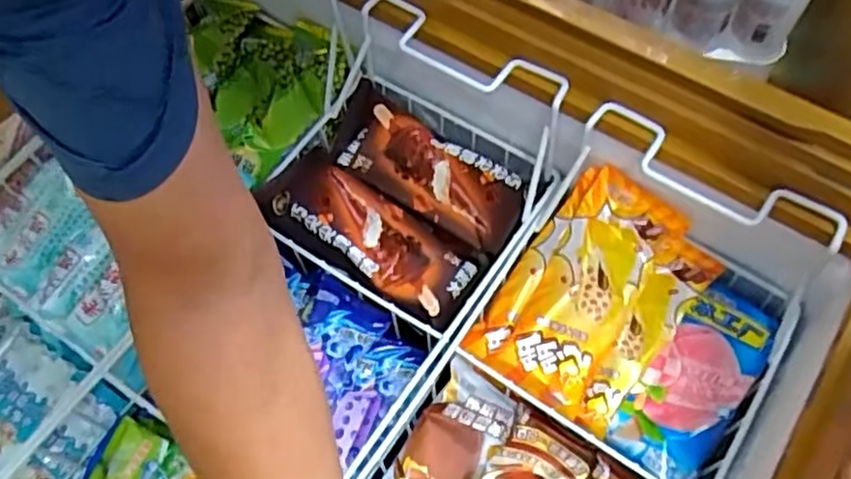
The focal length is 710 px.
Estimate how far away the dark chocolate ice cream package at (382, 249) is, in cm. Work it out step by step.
Opposite edges: (275, 176), (463, 303)
Real span ≈ 19.8 cm
Span in pixels = √((463 - 275)² + (303 - 176)²) = 227 px
Depth = focal length · real span / span in pixels = 710 · 19.8 / 227 = 61.9 cm
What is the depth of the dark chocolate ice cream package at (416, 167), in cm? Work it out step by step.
Opposite edges: (343, 116), (516, 225)
Real span ≈ 18.7 cm
Span in pixels = √((516 - 343)² + (225 - 116)²) = 204 px
Depth = focal length · real span / span in pixels = 710 · 18.7 / 204 = 65.1 cm
